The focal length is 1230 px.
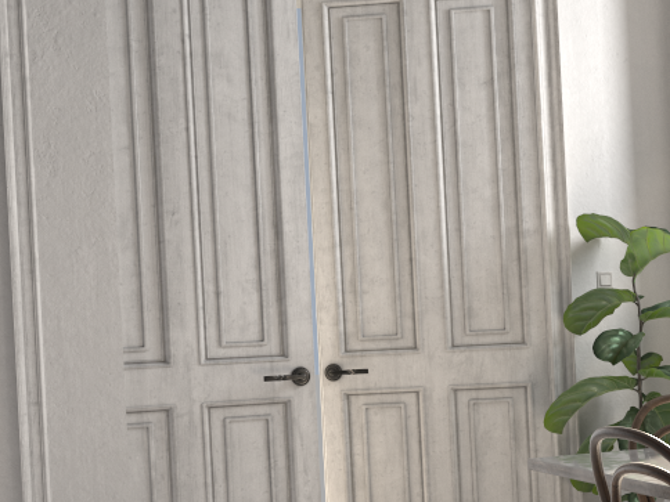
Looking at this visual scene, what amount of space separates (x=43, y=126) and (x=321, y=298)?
4.73ft

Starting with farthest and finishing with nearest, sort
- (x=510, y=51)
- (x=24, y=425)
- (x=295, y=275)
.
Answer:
(x=510, y=51), (x=295, y=275), (x=24, y=425)

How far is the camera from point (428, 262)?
5.57m

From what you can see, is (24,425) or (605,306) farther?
(605,306)

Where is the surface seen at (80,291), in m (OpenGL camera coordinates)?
(-1.01, -0.16, -4.97)

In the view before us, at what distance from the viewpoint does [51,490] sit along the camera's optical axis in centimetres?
488

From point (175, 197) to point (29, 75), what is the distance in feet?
2.39

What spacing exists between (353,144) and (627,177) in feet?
4.16

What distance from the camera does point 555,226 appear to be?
5492 mm

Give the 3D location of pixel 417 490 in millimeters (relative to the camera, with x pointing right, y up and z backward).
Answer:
(374, -1090, -5522)

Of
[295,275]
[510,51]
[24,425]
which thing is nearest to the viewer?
[24,425]

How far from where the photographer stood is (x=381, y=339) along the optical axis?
18.4ft

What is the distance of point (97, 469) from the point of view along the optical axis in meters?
4.93

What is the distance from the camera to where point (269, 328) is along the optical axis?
519 centimetres

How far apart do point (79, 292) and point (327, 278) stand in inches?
46.6

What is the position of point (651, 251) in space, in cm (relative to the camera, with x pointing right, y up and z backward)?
(132, 0, -505)

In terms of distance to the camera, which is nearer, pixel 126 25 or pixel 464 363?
pixel 126 25

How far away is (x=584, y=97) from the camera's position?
18.3 feet

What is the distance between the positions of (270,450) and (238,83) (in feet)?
5.06

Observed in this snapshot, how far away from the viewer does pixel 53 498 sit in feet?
16.0

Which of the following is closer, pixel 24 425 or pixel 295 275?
pixel 24 425

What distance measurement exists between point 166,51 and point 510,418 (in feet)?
7.12

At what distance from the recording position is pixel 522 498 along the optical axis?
544cm
